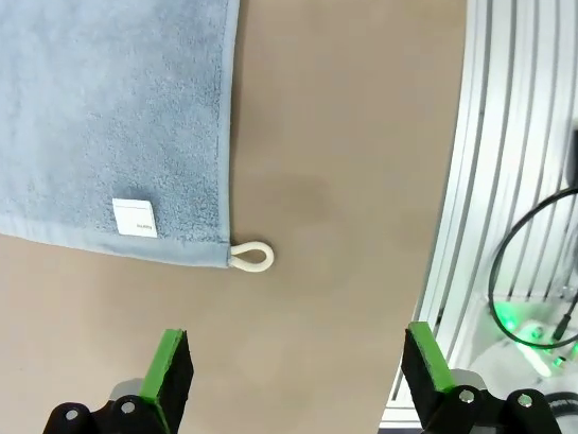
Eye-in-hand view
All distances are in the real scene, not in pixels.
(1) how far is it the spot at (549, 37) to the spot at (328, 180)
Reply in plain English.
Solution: Straight-line distance, the spot at (549, 37) to the spot at (328, 180): 32.3 cm.
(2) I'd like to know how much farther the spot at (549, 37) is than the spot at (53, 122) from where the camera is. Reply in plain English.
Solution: Behind the spot at (53, 122), at a greater camera distance, sits the spot at (549, 37), by 7.1 cm.
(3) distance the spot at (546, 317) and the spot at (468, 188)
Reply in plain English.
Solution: The actual distance between the spot at (546, 317) and the spot at (468, 188) is close to 21.8 cm.
